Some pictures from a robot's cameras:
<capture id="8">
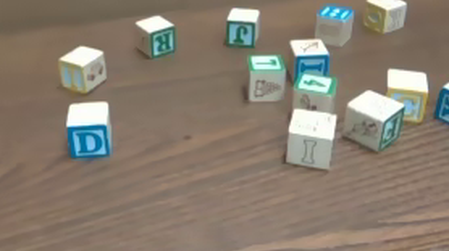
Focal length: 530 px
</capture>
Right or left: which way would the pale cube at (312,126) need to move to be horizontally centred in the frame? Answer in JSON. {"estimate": "left"}
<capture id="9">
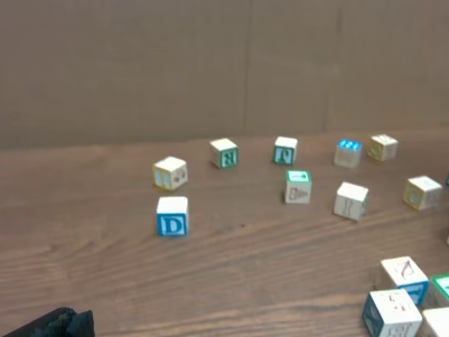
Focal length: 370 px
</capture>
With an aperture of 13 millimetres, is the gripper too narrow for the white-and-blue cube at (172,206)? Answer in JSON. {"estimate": true}
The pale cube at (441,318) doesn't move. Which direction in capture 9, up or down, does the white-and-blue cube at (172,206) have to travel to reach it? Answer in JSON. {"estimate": "down"}
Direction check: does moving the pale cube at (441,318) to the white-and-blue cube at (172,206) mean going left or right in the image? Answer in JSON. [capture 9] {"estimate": "left"}
